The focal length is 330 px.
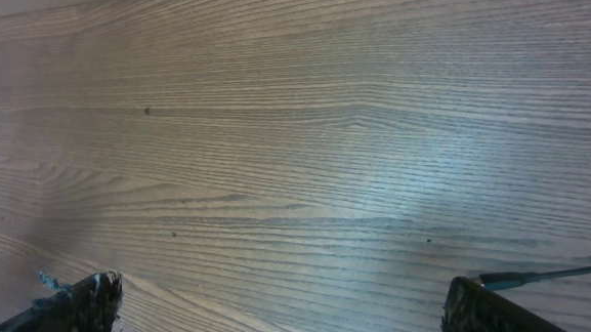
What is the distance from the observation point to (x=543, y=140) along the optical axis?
10.32 inches

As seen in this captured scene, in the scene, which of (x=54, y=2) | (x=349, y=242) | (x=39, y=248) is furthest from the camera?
(x=54, y=2)

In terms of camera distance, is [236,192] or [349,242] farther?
[236,192]

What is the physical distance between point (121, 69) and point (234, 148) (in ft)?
0.744

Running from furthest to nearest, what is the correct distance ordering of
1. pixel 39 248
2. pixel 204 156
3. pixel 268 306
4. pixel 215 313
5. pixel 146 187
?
1. pixel 39 248
2. pixel 146 187
3. pixel 204 156
4. pixel 215 313
5. pixel 268 306

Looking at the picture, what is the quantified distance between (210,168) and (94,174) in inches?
7.68

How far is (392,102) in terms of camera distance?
0.310m

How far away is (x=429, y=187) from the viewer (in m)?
0.288

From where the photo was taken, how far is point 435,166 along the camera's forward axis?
0.948 feet

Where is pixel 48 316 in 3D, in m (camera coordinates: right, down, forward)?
(-0.051, 0.031, 0.067)

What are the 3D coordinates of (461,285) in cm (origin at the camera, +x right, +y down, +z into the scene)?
(4.4, 3.2, 8.9)

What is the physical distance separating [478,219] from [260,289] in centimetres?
21.1

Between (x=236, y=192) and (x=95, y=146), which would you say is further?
(x=95, y=146)

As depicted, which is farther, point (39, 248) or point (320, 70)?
point (39, 248)

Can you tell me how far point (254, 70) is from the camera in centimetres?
37.2

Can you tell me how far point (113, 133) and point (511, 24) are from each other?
467 millimetres

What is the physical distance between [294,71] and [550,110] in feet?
0.742

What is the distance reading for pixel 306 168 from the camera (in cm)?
33.3

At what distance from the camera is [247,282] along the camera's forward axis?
1.122ft

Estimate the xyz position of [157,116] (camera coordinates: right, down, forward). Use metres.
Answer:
(-0.177, -0.063, 0.419)

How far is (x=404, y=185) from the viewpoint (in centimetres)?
29.7

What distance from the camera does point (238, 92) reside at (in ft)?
1.235

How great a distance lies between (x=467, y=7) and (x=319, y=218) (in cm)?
23.1
